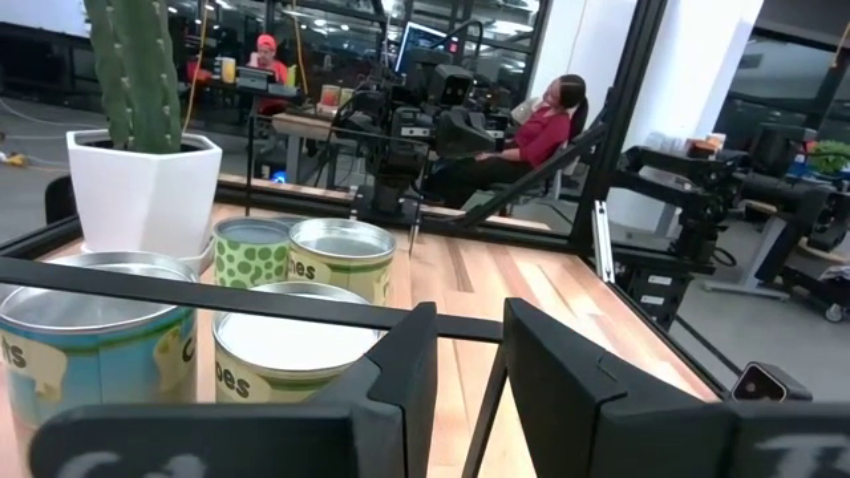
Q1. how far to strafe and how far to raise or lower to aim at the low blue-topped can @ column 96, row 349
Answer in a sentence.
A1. Shift it 12.9 centimetres to the left and 3.2 centimetres down.

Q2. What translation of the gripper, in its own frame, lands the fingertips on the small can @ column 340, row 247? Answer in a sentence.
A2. In the end effector's own frame, reaching the small can @ column 340, row 247 takes a move of 6.8 centimetres to the left, 4.3 centimetres down and 16.5 centimetres forward.

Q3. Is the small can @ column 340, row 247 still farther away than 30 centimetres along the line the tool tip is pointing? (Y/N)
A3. N.

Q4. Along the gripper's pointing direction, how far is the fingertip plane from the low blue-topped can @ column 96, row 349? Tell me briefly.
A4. Something like 3.3 centimetres.

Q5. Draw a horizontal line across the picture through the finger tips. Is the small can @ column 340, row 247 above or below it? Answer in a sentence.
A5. In the picture, the small can @ column 340, row 247 is above the finger tips.

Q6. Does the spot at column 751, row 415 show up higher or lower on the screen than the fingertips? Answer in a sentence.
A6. In the picture, the spot at column 751, row 415 appears lower than the fingertips.

